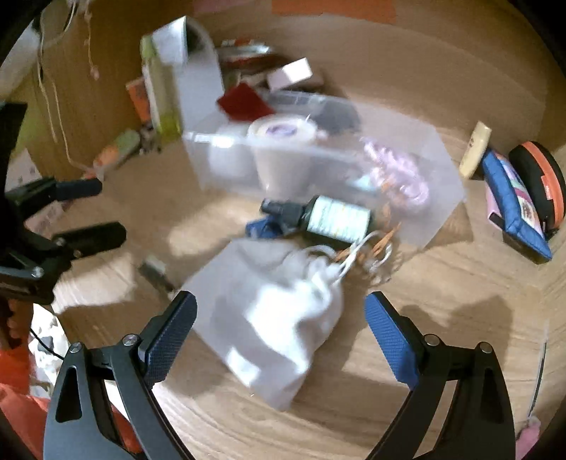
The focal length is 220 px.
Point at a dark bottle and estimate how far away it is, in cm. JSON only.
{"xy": [335, 219], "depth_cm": 15.3}
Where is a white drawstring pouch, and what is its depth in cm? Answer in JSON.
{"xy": [270, 299], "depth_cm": 11.3}
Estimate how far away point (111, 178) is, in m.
0.274
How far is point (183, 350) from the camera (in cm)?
13.0
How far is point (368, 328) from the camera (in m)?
0.136
